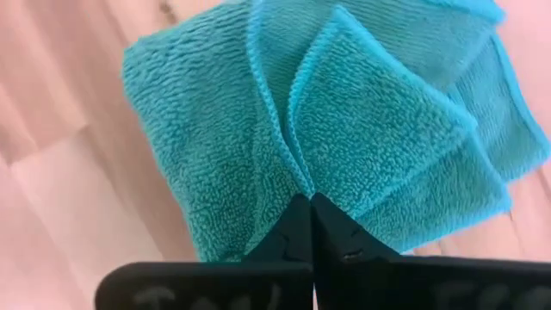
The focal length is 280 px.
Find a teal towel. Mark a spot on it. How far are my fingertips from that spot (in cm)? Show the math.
Where the fingertips would meet: pixel (303, 204), depth ≈ 10.9 cm
Teal towel: pixel (274, 120), depth ≈ 11.7 cm
Forward = object depth - fingertip depth = 11.7 - 10.9 = 0.8 cm
Right of the fingertips ≈ -1.2 cm
Down from the fingertips ≈ -3.4 cm
Distance = √(forward² + right² + down²) = √(0.8² + (-1.2)² + (-3.4)²) = 3.7 cm
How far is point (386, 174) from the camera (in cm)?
12.1
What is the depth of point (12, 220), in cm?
13.4
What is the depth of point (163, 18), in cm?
13.0
